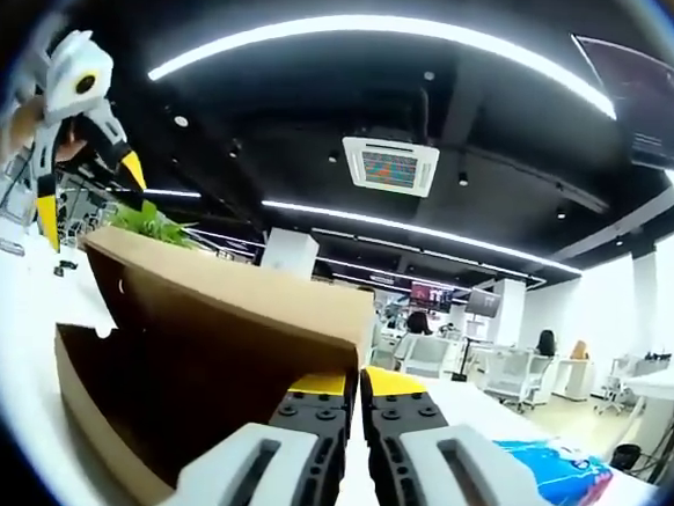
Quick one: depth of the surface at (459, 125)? In this image, the depth of the surface at (459, 125) is roughly 1.923 m.
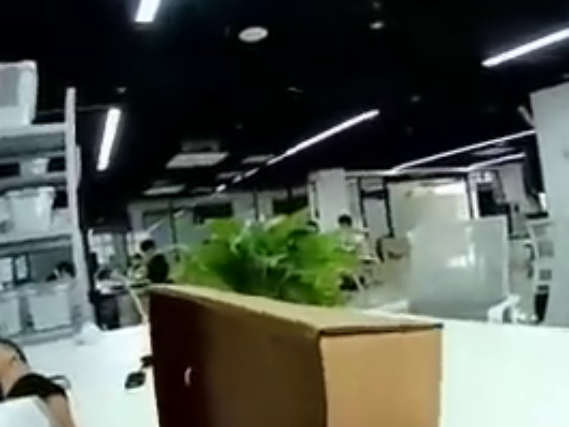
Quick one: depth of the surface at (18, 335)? In this image, the depth of the surface at (18, 335) is roughly 1.976 m.
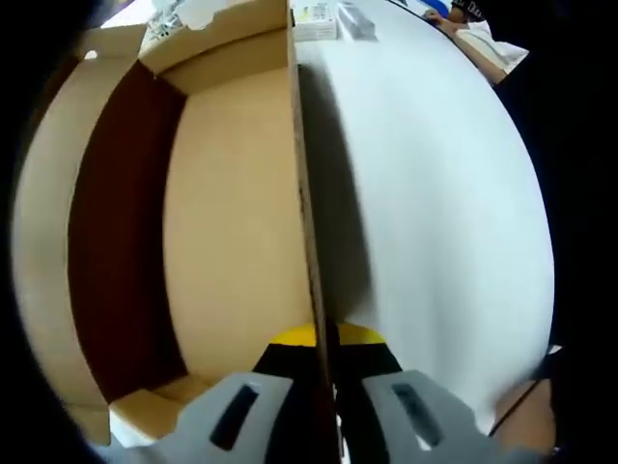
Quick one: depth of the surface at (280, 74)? In this image, the depth of the surface at (280, 74) is roughly 0.154 m.
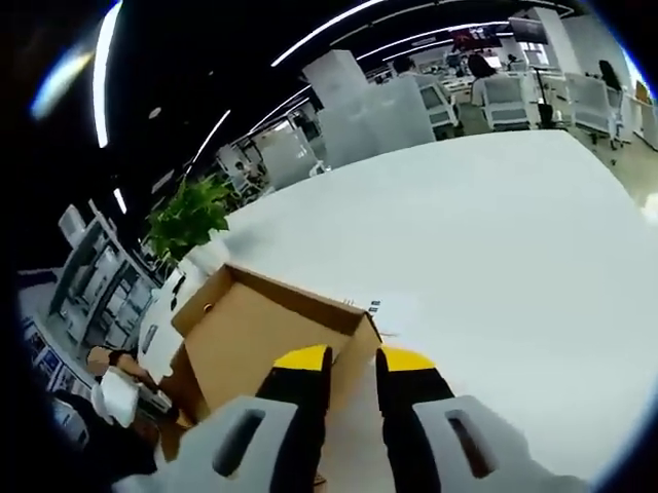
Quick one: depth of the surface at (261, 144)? In this image, the depth of the surface at (261, 144) is roughly 4.251 m.
